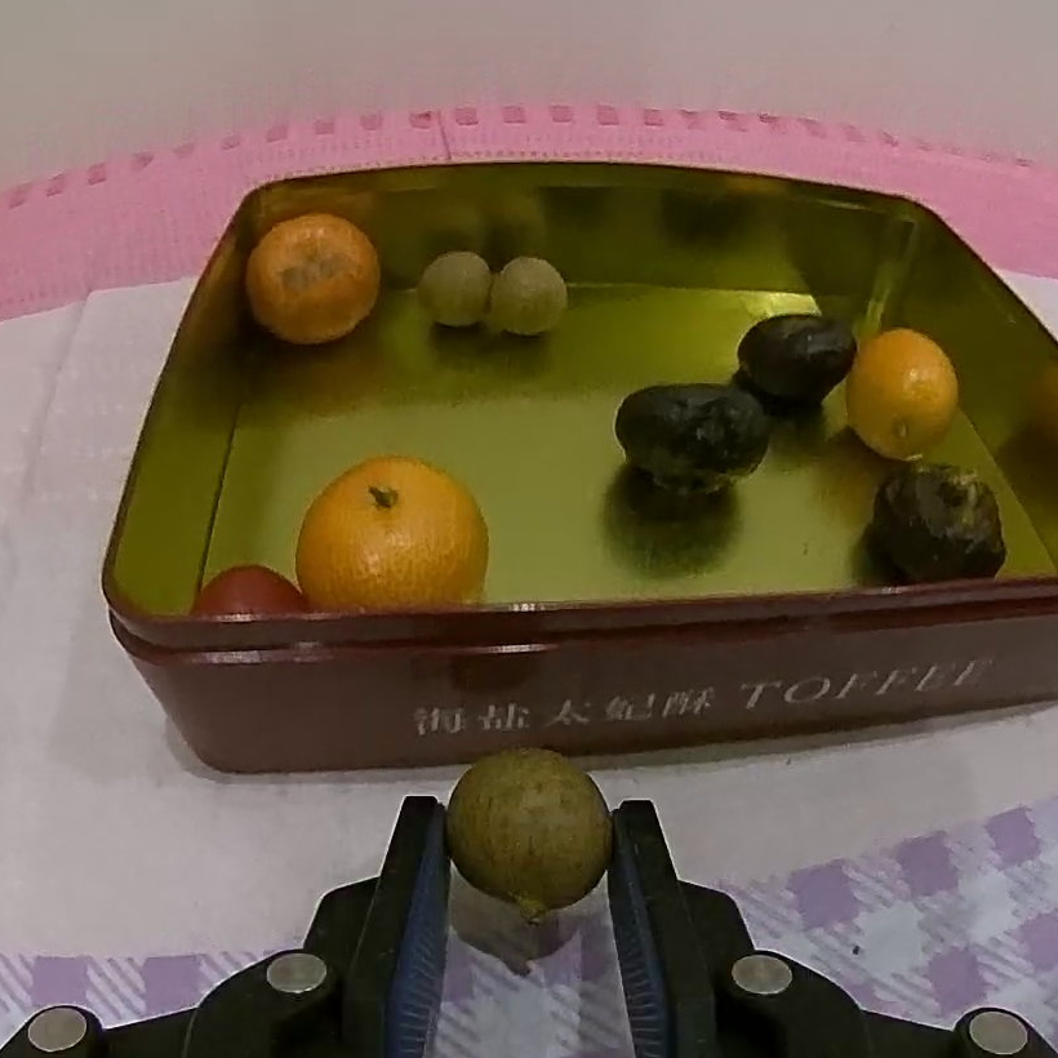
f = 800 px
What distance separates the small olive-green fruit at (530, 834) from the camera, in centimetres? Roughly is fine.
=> 11 centimetres or so.
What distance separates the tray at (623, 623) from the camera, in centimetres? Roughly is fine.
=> 13 centimetres or so.
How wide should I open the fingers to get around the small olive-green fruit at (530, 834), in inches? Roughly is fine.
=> The small olive-green fruit at (530, 834): about 1 inch.
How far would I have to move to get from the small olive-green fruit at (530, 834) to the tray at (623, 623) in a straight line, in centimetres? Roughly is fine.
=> 4 centimetres
